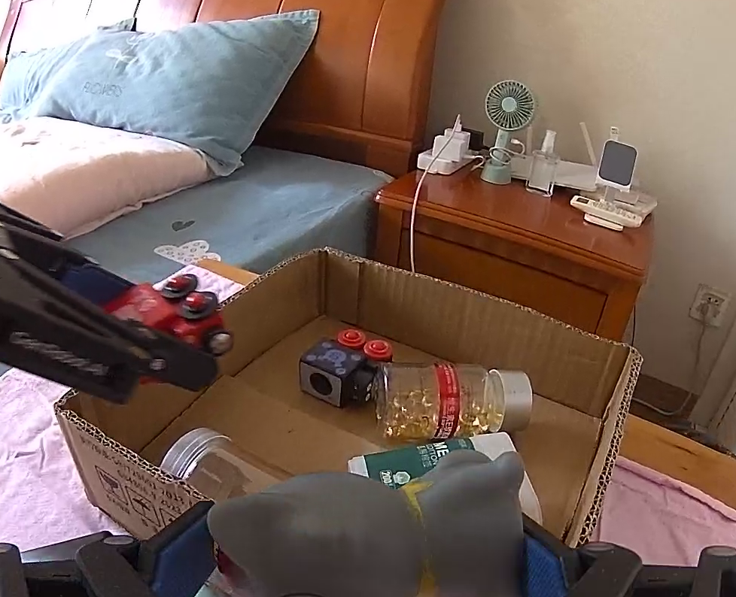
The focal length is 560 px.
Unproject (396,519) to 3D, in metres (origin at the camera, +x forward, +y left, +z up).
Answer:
(0.104, -0.006, -0.043)

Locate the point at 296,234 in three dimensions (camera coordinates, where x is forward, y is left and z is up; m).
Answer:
(0.858, 0.109, 0.099)

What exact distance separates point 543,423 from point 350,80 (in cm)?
94.4

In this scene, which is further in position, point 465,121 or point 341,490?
point 465,121

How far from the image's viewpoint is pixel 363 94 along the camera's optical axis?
3.659 feet

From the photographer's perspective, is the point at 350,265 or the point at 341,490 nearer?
the point at 341,490

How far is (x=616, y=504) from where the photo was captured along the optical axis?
0.314m

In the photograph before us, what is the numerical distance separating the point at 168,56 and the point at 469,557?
1.206 meters

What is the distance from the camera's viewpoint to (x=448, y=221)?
925mm

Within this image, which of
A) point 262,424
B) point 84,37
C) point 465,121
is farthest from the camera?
point 84,37

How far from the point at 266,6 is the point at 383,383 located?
114.7cm

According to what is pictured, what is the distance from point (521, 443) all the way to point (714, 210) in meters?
1.002

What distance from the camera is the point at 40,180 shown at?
730 mm

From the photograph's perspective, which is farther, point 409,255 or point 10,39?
point 10,39

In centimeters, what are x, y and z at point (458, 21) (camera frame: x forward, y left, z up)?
(113.3, -19.8, 62.6)

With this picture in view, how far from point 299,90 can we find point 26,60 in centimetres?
110.9

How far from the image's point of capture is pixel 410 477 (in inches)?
9.83

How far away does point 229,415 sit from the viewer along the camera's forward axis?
1.119 feet

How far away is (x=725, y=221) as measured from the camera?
1036 millimetres

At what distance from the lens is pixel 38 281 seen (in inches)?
6.45

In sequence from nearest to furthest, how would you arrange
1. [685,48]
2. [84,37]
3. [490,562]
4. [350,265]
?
[490,562]
[350,265]
[685,48]
[84,37]

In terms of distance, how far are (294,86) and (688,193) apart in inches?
34.77

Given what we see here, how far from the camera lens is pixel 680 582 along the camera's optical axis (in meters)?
0.071
